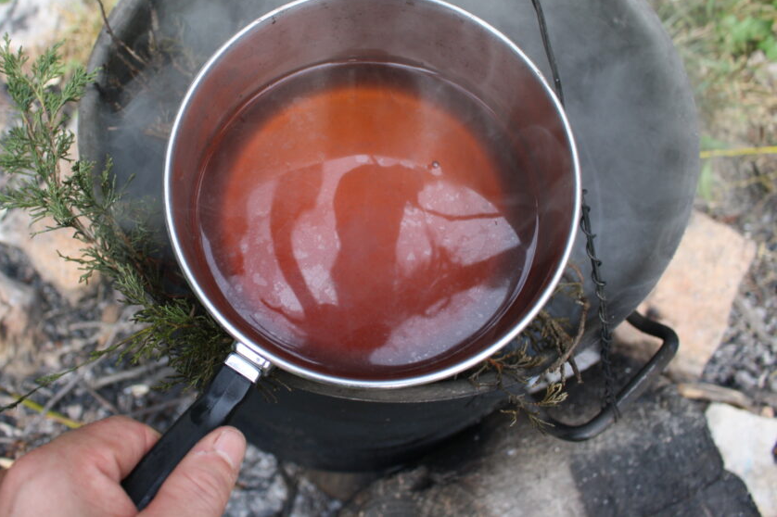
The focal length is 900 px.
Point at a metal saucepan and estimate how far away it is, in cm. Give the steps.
Location: (317, 246)
Edges: (124, 482), (507, 42)
Span in pixels = √((507 - 124)² + (482 - 42)²) = 583 px
Actual span ≈ 29.5 cm
Distance from the camera = focal length × actual span / span in pixels = 900 × 29.5 / 583 = 45.5 cm
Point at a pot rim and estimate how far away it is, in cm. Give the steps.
Location: (320, 374)
Edges: (167, 161), (574, 241)
Span in pixels = √((574 - 167)² + (241 - 161)²) = 415 px
Actual span ≈ 17.6 cm
Distance from the camera = focal length × actual span / span in pixels = 900 × 17.6 / 415 = 38.2 cm
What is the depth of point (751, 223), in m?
0.65
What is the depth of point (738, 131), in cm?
67.4
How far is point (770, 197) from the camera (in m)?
0.66
